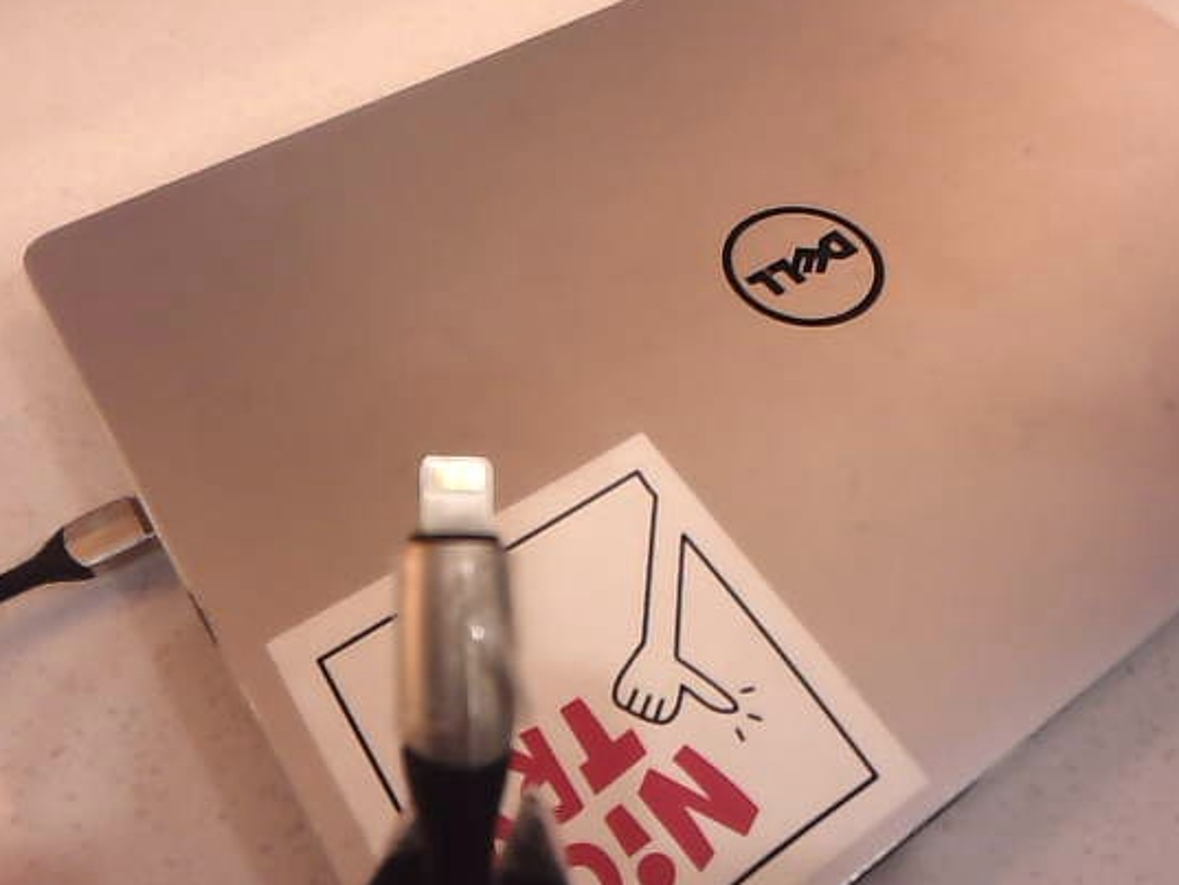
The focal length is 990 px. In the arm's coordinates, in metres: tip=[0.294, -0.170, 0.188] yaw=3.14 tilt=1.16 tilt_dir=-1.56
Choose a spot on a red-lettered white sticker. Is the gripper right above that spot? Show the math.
Red-lettered white sticker: pixel (609, 719)
Going straight down, the gripper lands: below the picture
Offset right in the picture ≈ 0.014 m
Offset up in the picture ≈ 0.044 m
Picture right, in the arm's axes = (cos(yaw), sin(yaw)) = (cos(3.14), sin(3.14)) = (-1.000, 0.002)
Picture up, in the arm's axes = (-sin(yaw), cos(yaw)) = (-0.002, -1.000)
Move = offset right × picture right + offset up × picture up = 0.014 × (-1.000, 0.002) + 0.044 × (-0.002, -1.000) = (-0.014, -0.044) m
New position = tip + move = (0.294, -0.170) + (-0.014, -0.044) = (0.280, -0.214) m
Length of the move = √((-0.014)² + (-0.044)²) = 0.046 m
Lined up (within 0.02 m)? 0.046 ≥ 0.02, so no
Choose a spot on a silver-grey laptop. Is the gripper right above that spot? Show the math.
Silver-grey laptop: pixel (732, 455)
Going straight down, the gripper lands: below the picture
Offset right in the picture ≈ 0.041 m
Offset up in the picture ≈ 0.103 m
Picture right, in the arm's axes = (cos(yaw), sin(yaw)) = (cos(3.14), sin(3.14)) = (-1.000, 0.002)
Picture up, in the arm's axes = (-sin(yaw), cos(yaw)) = (-0.002, -1.000)
Move = offset right × picture right + offset up × picture up = 0.041 × (-1.000, 0.002) + 0.103 × (-0.002, -1.000) = (-0.041, -0.103) m
New position = tip + move = (0.294, -0.170) + (-0.041, -0.103) = (0.253, -0.273) m
Length of the move = √((-0.041)² + (-0.103)²) = 0.111 m
Lined up (within 0.02 m)? 0.111 ≥ 0.02, so no
